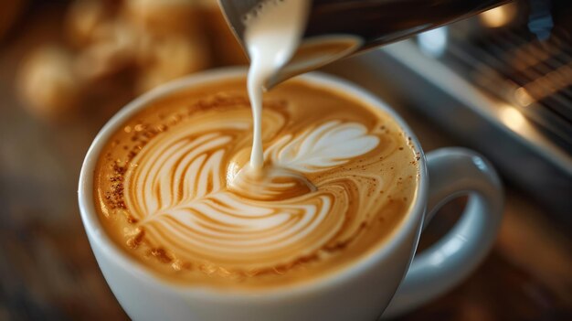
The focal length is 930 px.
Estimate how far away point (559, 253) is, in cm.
33.2
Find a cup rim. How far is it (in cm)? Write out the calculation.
Pixel: (220, 292)
Opposite edges: (78, 187), (426, 201)
Apparent size = sqrt((426 - 78)^2 + (201 - 187)^2) = 348 px
True size: about 9.4 cm
Depth = focal length * true size / apparent size = 930 * 9.4 / 348 = 25.1 cm
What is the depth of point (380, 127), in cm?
28.6
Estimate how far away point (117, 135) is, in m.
0.282
